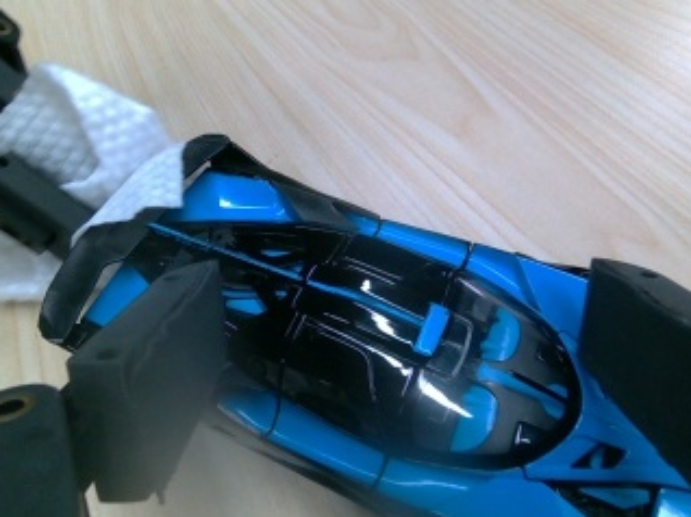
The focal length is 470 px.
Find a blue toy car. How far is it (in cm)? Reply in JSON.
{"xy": [405, 385], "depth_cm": 9.2}
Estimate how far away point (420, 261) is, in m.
0.11
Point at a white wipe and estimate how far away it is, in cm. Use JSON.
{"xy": [90, 135], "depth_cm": 12.0}
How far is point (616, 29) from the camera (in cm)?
20.5
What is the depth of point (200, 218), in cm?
12.5
